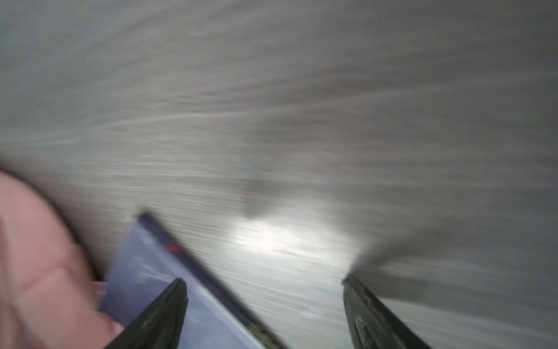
<question>What's the depth of point (430, 319) in this frame?</question>
<answer>The depth is 8.7 cm.</answer>
<question>If you measured from the camera, would point (502, 163) or point (182, 18) be closer?</question>
<answer>Point (502, 163), it seems.</answer>
<question>How far would I have to move to get from point (182, 18) to point (112, 67) in a straight line?</question>
<answer>Somewhere around 6.0 cm.</answer>
